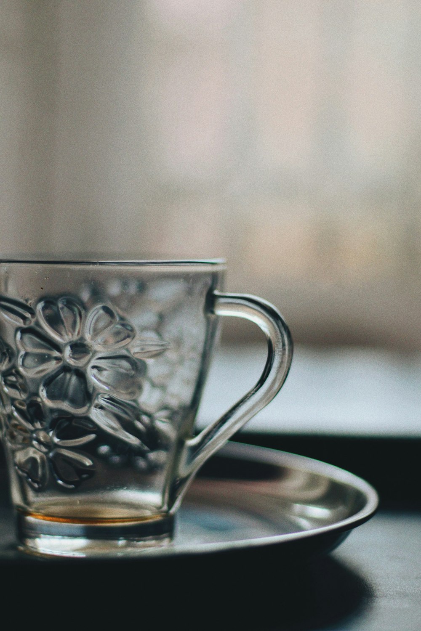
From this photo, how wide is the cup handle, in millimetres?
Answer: That'd be about 27 mm.
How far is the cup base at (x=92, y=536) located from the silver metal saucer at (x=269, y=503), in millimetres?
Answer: My estimate is 71 mm.
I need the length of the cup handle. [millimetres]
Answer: Probably 54 mm.
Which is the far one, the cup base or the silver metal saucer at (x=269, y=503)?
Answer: That would be the silver metal saucer.
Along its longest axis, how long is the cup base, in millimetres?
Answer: Around 39 mm long.
